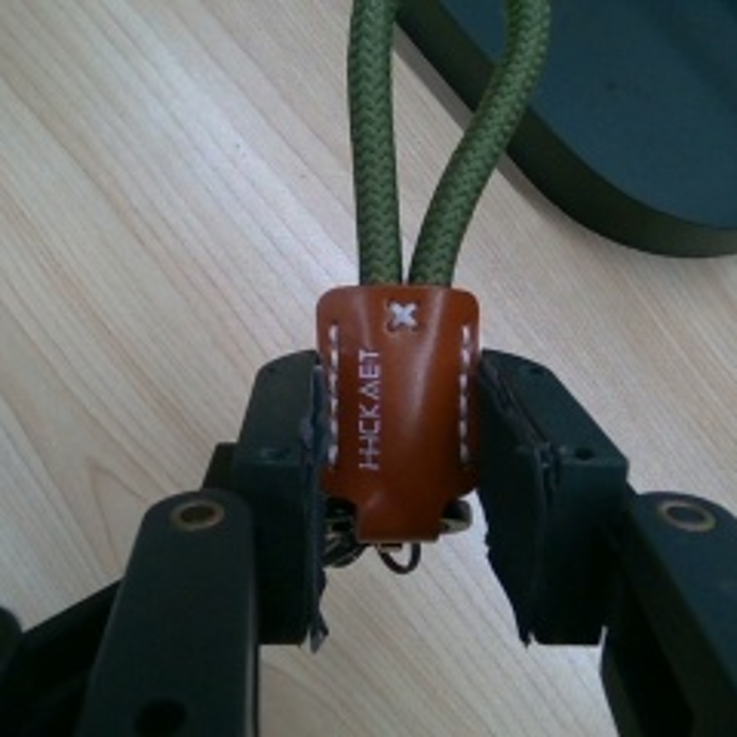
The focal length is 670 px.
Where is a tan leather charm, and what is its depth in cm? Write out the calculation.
Position in the image: (394, 330)
Edge pixels: (397, 287), (397, 542)
Size in pixels = 542 − 287 = 255 px
True size ≈ 3.2 cm
Depth = focal length × true size ÷ size in pixels = 670 × 3.2 ÷ 255 = 8.4 cm
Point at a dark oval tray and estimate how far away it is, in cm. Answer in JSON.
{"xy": [726, 112], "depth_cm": 25.2}
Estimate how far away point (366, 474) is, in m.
0.085
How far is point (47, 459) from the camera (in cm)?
21.6
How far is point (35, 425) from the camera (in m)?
0.218
